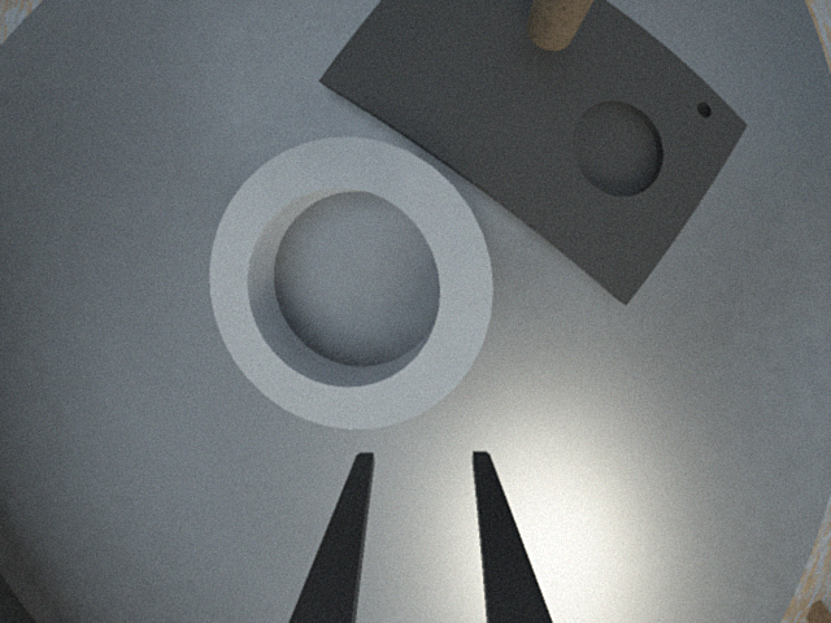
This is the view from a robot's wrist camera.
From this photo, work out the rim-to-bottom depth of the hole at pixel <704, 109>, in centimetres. 0.5
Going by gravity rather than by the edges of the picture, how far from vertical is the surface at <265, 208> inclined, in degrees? 90
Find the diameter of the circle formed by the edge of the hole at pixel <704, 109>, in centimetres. 0.7
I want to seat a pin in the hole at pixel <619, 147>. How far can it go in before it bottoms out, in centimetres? 0.6
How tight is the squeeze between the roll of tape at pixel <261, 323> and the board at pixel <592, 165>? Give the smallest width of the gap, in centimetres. 0.5
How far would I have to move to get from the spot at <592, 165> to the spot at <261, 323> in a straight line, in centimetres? 14.8
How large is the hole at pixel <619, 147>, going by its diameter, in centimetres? 3.9
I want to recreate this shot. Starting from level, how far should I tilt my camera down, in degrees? 75
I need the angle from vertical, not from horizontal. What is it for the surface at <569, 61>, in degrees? 90
